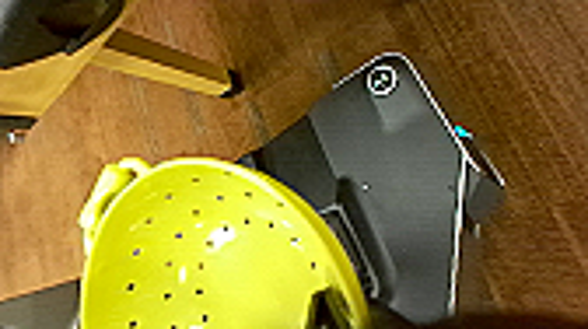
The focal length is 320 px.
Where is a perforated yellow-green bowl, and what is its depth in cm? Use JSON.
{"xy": [215, 250], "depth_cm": 16.7}
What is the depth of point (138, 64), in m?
0.827
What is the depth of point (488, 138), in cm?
72.9
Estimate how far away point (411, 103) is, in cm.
55.0
